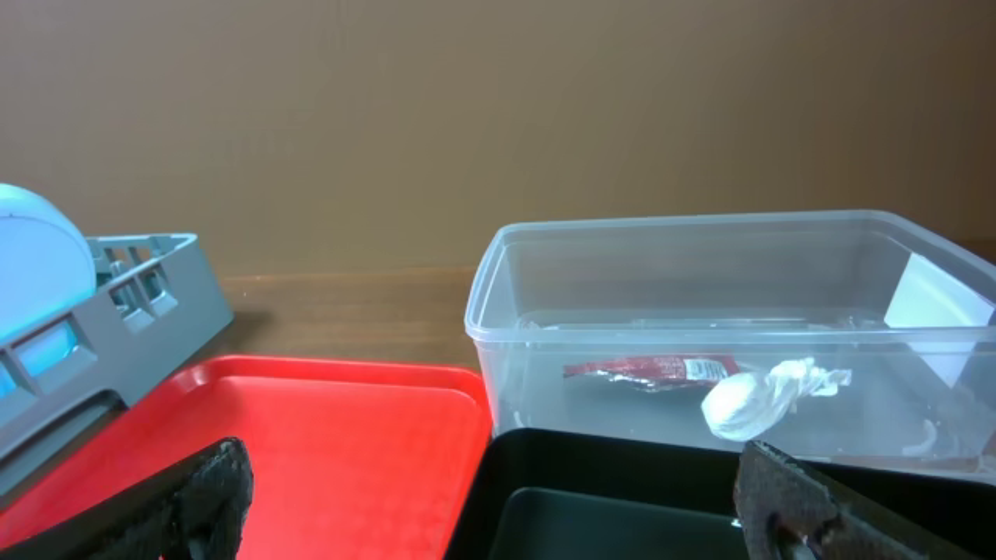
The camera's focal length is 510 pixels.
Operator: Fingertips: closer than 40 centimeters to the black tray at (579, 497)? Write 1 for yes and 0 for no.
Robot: 1
